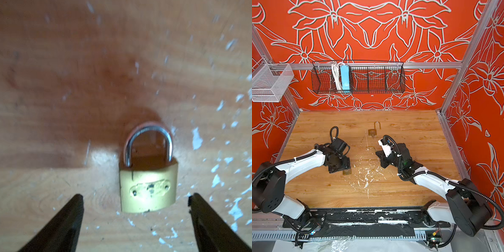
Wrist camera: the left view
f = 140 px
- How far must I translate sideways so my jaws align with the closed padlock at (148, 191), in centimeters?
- right 1.1 cm
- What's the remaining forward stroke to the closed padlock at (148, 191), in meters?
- 0.017 m
